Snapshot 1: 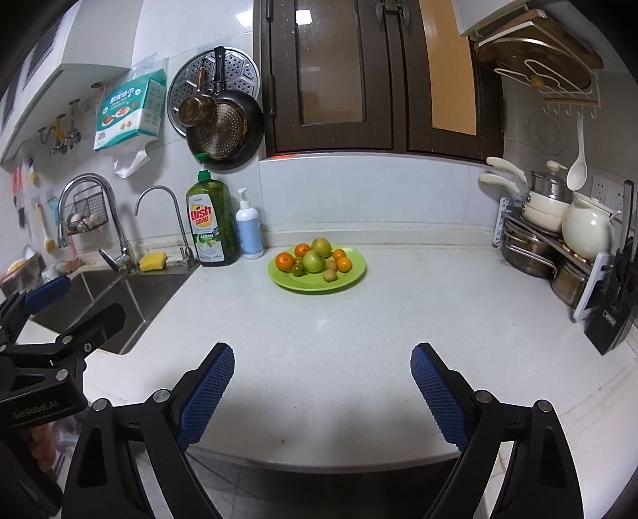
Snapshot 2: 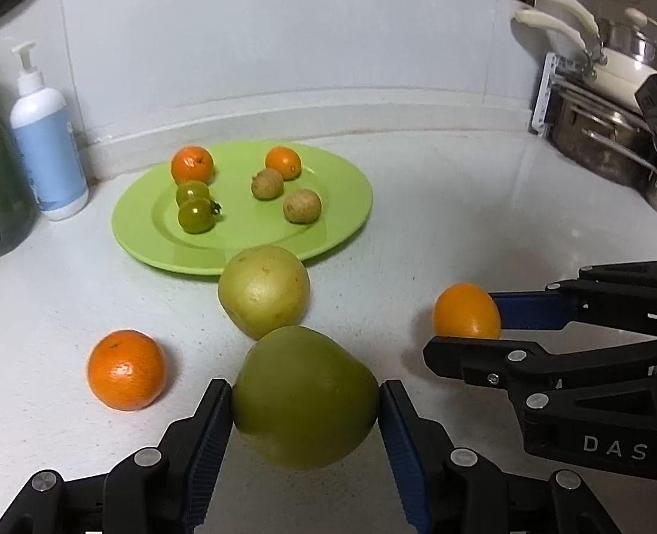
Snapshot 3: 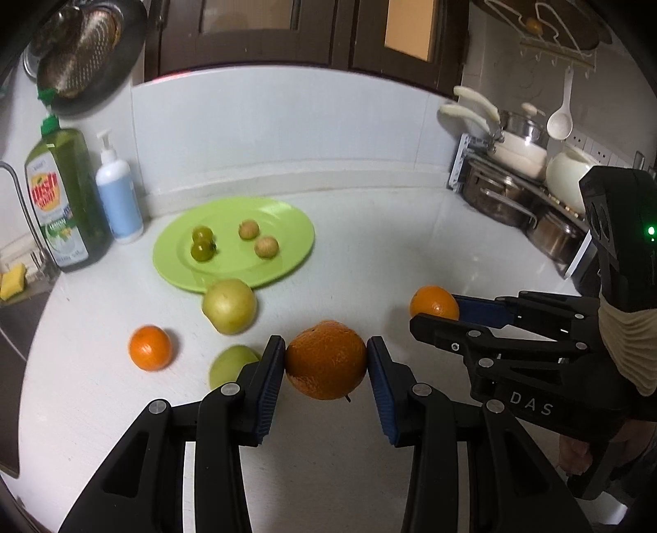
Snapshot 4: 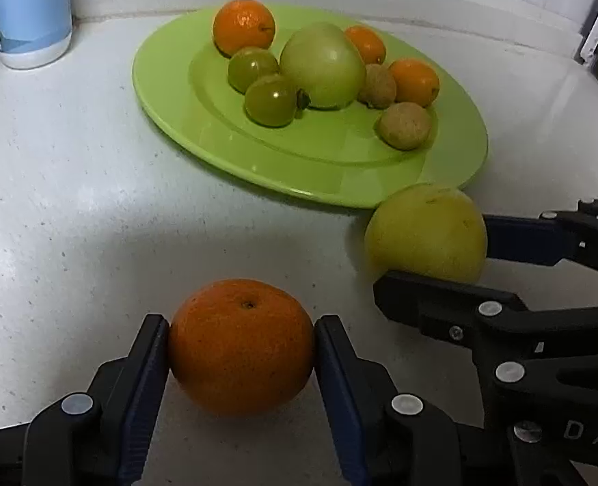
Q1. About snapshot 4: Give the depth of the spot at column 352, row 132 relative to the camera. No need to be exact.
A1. 23 cm

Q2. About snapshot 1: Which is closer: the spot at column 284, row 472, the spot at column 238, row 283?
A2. the spot at column 284, row 472

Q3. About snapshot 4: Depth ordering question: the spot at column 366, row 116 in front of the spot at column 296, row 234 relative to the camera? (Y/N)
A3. N

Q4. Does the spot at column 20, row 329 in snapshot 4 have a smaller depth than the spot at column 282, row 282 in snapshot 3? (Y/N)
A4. Y

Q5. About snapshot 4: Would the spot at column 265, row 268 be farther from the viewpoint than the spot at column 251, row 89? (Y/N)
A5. N

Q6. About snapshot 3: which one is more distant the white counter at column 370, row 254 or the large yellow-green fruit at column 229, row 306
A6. the white counter

